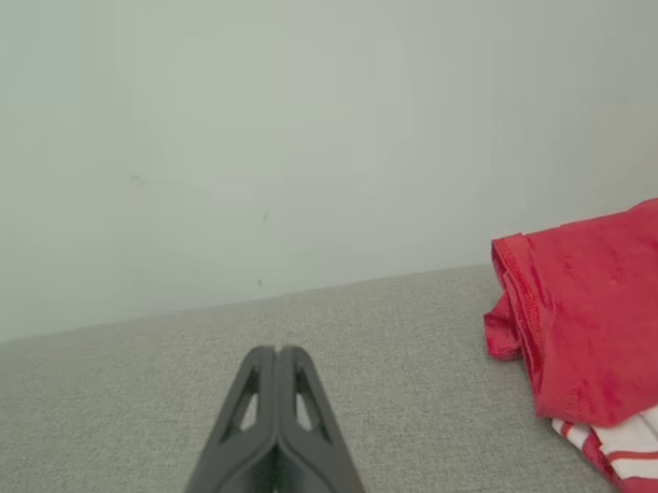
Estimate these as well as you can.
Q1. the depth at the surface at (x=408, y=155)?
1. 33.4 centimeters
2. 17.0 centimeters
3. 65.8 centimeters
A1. 3. 65.8 centimeters

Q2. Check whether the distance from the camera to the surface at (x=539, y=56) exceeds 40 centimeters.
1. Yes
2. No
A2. 1. Yes

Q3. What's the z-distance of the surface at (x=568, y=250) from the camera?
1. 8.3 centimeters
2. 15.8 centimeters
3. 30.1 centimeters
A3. 3. 30.1 centimeters

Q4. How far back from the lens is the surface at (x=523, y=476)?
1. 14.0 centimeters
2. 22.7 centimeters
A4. 2. 22.7 centimeters

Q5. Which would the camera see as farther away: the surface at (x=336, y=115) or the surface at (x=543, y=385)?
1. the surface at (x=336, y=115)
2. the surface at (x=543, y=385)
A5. 1. the surface at (x=336, y=115)

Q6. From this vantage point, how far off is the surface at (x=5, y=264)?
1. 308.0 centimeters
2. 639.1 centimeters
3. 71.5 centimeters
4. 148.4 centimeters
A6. 3. 71.5 centimeters

